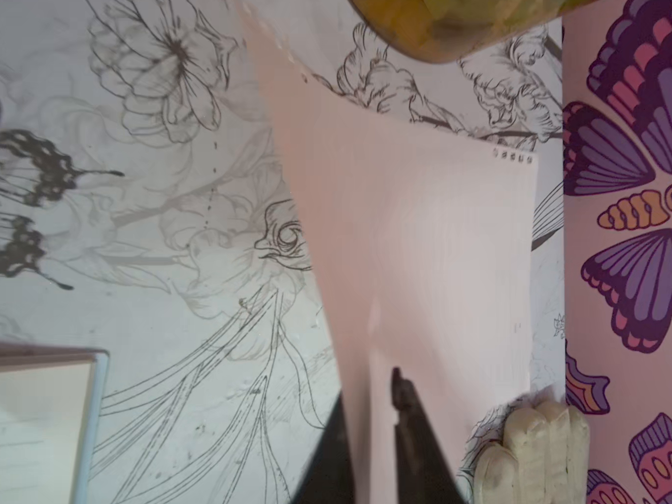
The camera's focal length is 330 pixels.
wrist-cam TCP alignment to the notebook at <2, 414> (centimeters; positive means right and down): -14, 3
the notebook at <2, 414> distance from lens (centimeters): 12
